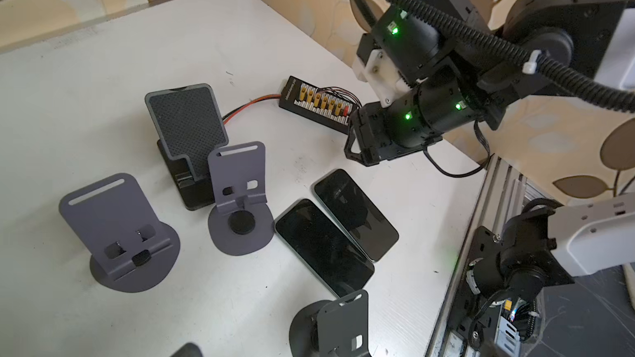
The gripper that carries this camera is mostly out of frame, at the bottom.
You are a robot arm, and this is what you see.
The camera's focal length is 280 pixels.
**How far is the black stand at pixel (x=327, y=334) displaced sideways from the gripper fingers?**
Left: 14 millimeters

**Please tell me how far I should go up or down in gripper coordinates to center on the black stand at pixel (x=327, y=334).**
Down: 139 millimeters

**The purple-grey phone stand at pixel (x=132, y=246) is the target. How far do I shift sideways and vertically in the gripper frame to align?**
Left: 206 millimeters, then down: 72 millimeters

